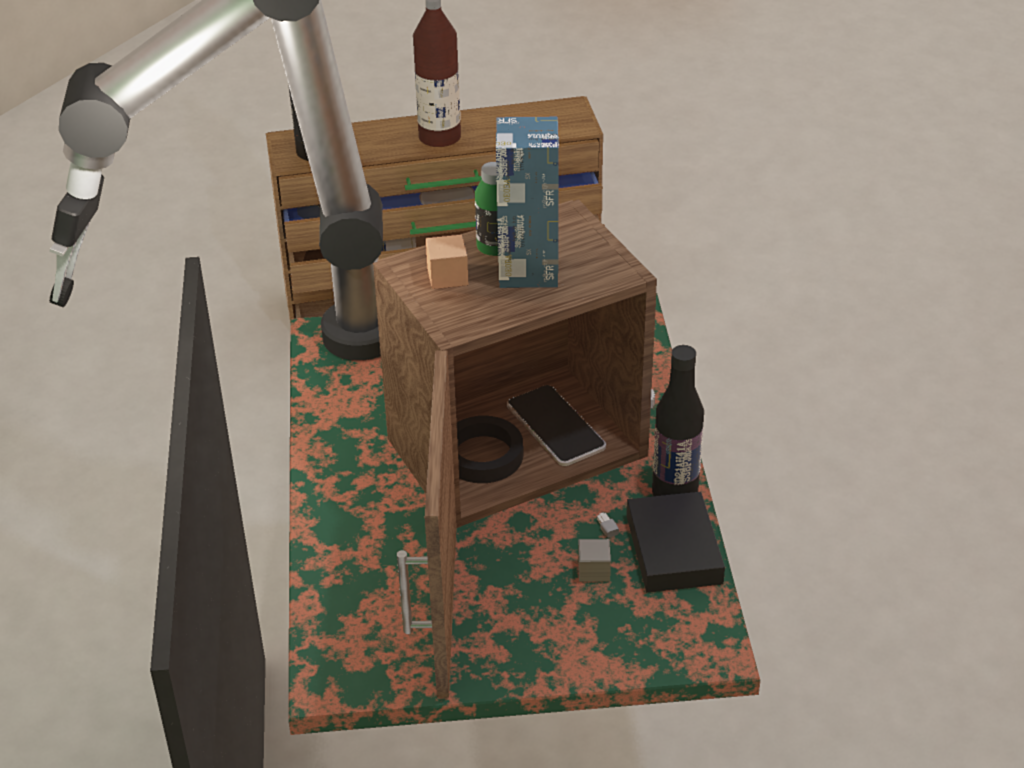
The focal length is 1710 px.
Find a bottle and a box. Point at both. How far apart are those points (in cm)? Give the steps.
Bottle: at (678, 429), depth ≈ 210.6 cm
Box: at (527, 201), depth ≈ 198.6 cm
Offset in the image plane ≈ 32.7 cm
Depth offset = 210.6 - 198.6 = 12.0 cm
Total distance = √(offset in the image plane² + depth offset²) = √(32.7² + 12.0²) = 34.8 cm
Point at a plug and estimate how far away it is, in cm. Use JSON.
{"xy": [607, 525], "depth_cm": 215.0}
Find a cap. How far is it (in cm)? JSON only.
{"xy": [63, 293], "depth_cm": 235.8}
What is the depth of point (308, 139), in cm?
222.2
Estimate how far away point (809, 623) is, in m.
3.04
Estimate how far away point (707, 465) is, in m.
3.36
